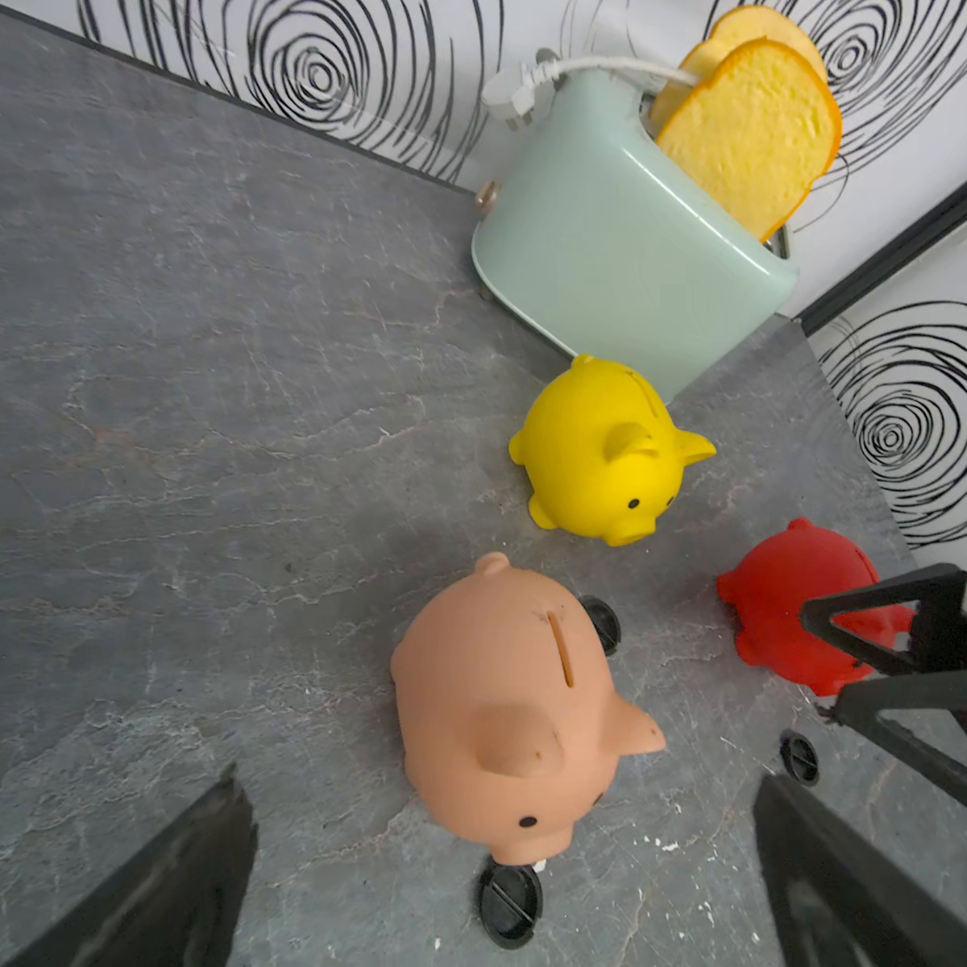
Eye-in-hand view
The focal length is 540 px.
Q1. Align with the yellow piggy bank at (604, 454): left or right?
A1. Right.

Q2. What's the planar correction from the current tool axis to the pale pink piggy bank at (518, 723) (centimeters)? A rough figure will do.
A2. Move 1 cm to the right and 8 cm down.

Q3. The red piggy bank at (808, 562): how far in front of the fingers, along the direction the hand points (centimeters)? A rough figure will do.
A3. 27 cm in the pointing direction.

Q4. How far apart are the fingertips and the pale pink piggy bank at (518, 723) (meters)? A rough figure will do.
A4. approx 0.12 m

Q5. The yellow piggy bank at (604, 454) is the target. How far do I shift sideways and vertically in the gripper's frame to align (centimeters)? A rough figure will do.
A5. The in-plane displacement from the gripper axis to the yellow piggy bank at (604, 454) amounts to 6 cm to the right and 4 cm down.

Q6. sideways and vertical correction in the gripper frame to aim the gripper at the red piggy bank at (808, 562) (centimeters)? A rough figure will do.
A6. The sideways and vertical offset from the gripper's axis to the red piggy bank at (808, 562) is 23 cm to the right and 14 cm down.

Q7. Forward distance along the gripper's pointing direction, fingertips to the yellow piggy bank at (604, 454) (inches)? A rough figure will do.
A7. Looks like 9 in.

